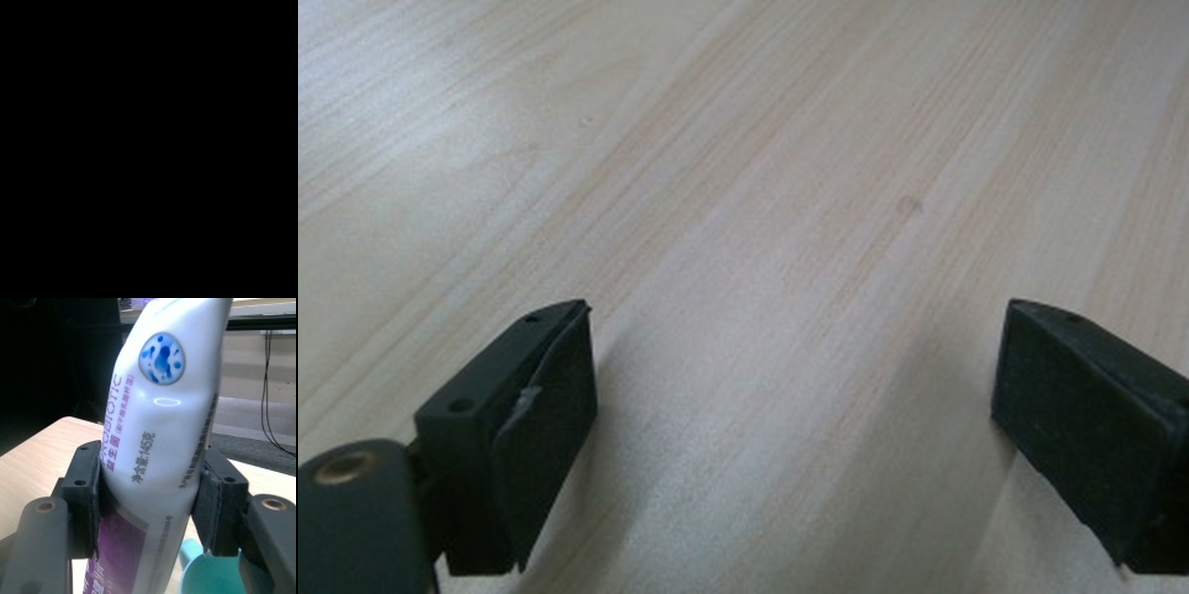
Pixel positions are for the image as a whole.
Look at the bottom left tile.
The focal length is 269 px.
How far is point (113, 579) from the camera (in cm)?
9.5
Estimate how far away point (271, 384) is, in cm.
132.8
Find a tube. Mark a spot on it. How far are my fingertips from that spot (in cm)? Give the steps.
Where the fingertips would meet: at (140, 461), depth ≈ 11.2 cm
Tube: at (154, 451), depth ≈ 7.5 cm
Forward = object depth − fingertip depth = 7.5 − 11.2 = -3.7 cm
Right of the fingertips ≈ 0.1 cm
Down from the fingertips ≈ -0.5 cm
Distance = √(forward² + right² + down²) = √((-3.7)² + 0.1² + (-0.5)²) = 3.7 cm
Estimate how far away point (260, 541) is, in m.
0.063
